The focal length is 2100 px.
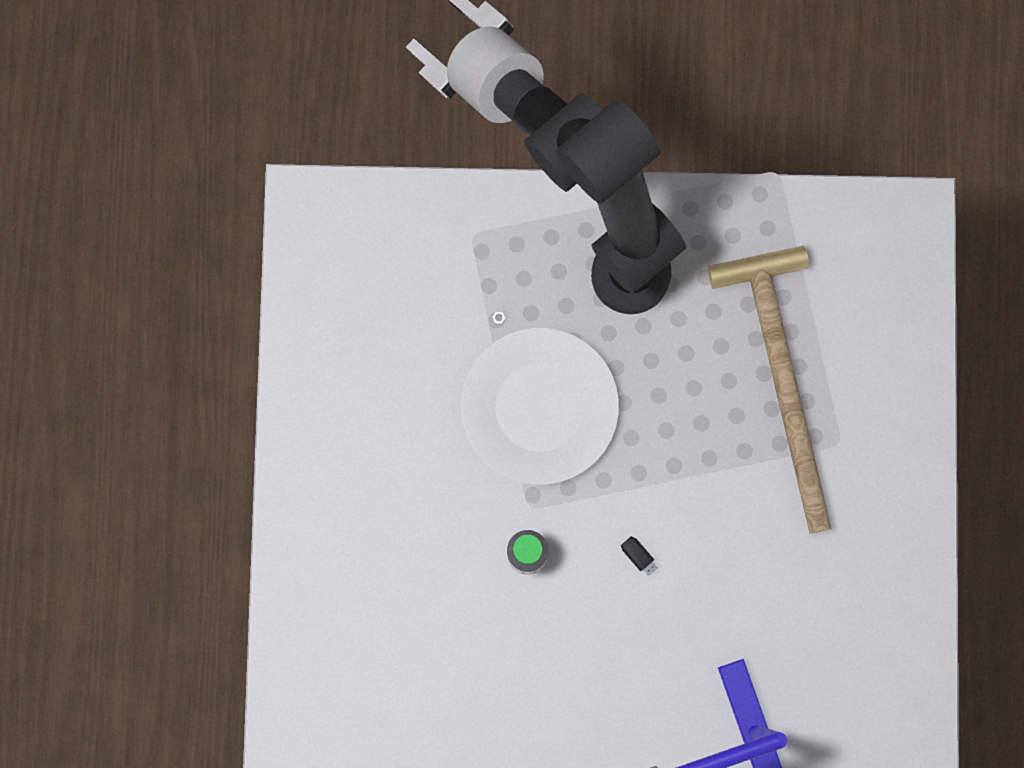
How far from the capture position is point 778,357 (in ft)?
7.632

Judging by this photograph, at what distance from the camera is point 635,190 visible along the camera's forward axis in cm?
202.1

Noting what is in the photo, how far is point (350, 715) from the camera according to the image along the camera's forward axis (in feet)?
7.560

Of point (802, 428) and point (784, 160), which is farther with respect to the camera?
point (784, 160)

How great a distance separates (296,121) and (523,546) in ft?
3.879

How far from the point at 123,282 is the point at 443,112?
548 millimetres

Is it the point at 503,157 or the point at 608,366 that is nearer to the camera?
the point at 608,366

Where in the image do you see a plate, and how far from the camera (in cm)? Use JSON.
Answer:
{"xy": [539, 406], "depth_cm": 234.2}

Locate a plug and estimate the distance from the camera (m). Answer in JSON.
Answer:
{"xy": [638, 555], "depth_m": 2.315}

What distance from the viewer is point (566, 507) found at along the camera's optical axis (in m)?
2.333

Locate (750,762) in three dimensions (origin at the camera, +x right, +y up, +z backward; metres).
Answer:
(0.261, -0.414, -2.295)

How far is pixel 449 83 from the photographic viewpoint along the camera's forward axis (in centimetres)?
219.6

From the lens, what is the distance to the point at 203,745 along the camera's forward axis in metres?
3.072

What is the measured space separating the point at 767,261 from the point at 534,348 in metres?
0.277

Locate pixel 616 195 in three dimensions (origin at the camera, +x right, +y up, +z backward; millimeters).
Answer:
(100, 181, -2014)

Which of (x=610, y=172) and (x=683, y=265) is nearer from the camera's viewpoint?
(x=610, y=172)

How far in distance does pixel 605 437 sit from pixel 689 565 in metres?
0.170

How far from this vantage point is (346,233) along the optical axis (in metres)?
2.374

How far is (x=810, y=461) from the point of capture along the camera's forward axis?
2.312 m
